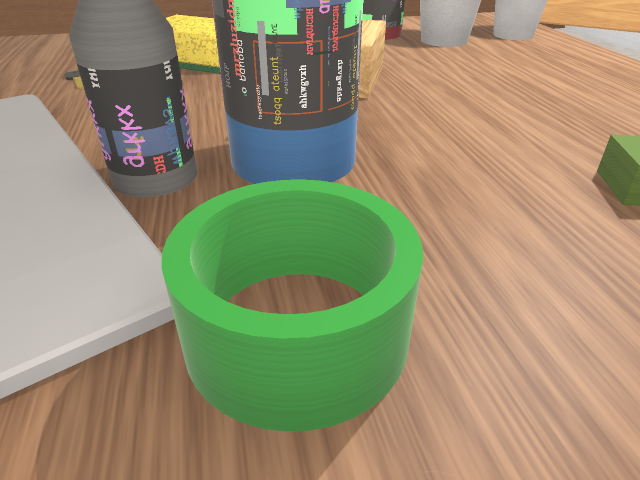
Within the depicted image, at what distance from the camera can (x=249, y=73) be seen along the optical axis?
0.878 ft

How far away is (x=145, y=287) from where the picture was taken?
21.2 centimetres

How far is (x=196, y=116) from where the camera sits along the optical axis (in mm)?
404

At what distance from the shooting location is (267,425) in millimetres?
168

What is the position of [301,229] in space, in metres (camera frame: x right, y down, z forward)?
(-0.009, -0.005, 0.222)

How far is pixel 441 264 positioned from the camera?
0.244 meters

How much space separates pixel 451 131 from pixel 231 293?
241 mm

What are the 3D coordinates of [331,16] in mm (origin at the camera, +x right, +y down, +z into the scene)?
(6, -118, 252)

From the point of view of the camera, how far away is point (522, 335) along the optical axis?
0.674 feet

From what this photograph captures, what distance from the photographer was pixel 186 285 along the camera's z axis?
0.522ft

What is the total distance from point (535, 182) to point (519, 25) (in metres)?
0.385

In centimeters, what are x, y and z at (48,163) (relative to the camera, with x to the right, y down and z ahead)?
(-17.5, -4.9, 30.8)

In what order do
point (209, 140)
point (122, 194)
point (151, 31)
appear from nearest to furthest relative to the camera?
point (151, 31), point (122, 194), point (209, 140)

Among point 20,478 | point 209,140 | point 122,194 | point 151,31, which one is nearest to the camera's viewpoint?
point 20,478

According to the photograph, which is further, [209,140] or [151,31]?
[209,140]

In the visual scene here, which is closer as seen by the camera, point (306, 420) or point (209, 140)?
point (306, 420)

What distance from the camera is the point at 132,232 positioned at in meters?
0.246

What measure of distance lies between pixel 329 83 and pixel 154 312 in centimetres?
15.8

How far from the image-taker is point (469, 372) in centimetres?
19.0

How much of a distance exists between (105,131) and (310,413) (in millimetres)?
205

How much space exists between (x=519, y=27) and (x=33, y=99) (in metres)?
0.552

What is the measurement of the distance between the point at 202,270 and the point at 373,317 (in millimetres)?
80

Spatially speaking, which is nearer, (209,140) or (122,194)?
(122,194)
